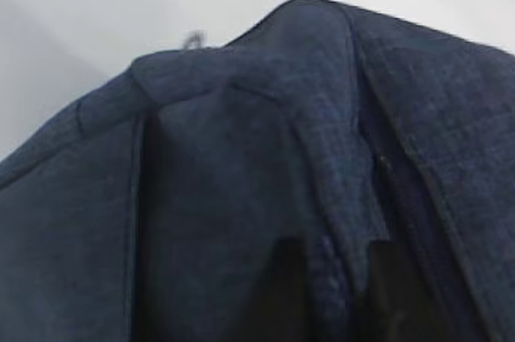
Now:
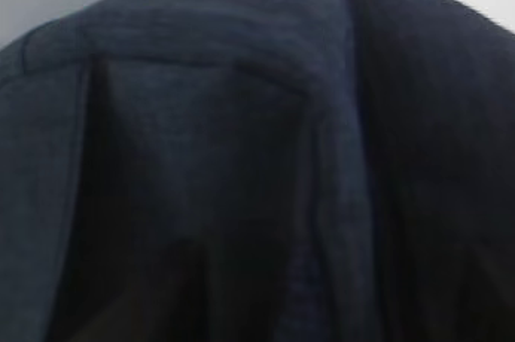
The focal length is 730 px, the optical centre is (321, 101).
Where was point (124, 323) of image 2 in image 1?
on the gripper
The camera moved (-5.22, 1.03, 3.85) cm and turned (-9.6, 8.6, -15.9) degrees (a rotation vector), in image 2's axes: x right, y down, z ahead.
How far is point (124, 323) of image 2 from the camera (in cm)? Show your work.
In image 1: it moves with the camera, so can't triangulate
Depth ≈ 9.0 cm
